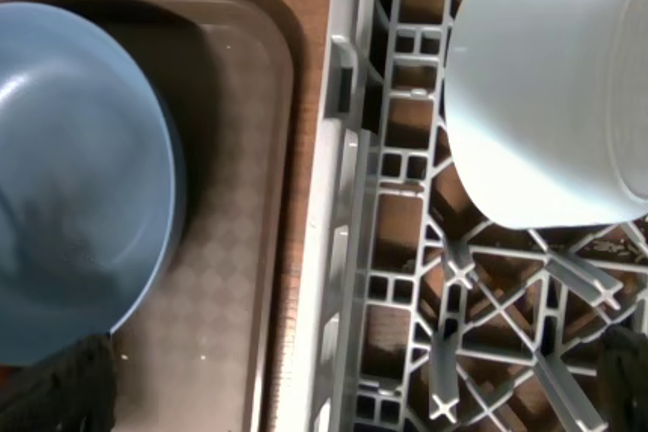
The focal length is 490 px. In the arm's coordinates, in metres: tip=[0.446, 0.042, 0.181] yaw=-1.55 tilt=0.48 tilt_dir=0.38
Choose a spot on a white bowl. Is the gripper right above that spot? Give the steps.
White bowl: pixel (579, 58)
Where the gripper would land: (406, 265)
Gap right in the picture ≈ 0.061 m
Gap up in the picture ≈ 0.080 m
Picture right, in the arm's axes = (cos(yaw), sin(yaw)) = (cos(-1.55), sin(-1.55)) = (0.021, -1.000)
Picture up, in the arm's axes = (-sin(yaw), cos(yaw)) = (1.000, 0.021)
Move = gap right × picture right + gap up × picture up = 0.061 × (0.021, -1.000) + 0.080 × (1.000, 0.021) = (0.081, -0.059) m
New position = tip + move = (0.446, 0.042) + (0.081, -0.059) = (0.527, -0.017) m
Length of the move = √(0.081² + (-0.059)²) = 0.100 m
Lined up (within 0.02 m)? 0.100 ≥ 0.02, so no
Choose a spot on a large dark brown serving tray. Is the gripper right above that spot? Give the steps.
Large dark brown serving tray: pixel (206, 46)
Where the gripper would land: (406, 265)
Gap right in the picture ≈ -0.122 m
Gap up in the picture ≈ 0.130 m
Picture right, in the arm's axes = (cos(yaw), sin(yaw)) = (cos(-1.55), sin(-1.55)) = (0.021, -1.000)
Picture up, in the arm's axes = (-sin(yaw), cos(yaw)) = (1.000, 0.021)
Move = gap right × picture right + gap up × picture up = -0.122 × (0.021, -1.000) + 0.130 × (1.000, 0.021) = (0.127, 0.125) m
New position = tip + move = (0.446, 0.042) + (0.127, 0.125) = (0.573, 0.167) m
Length of the move = √(0.127² + 0.125²) = 0.178 m
Lined up (within 0.02 m)? 0.178 ≥ 0.02, so no
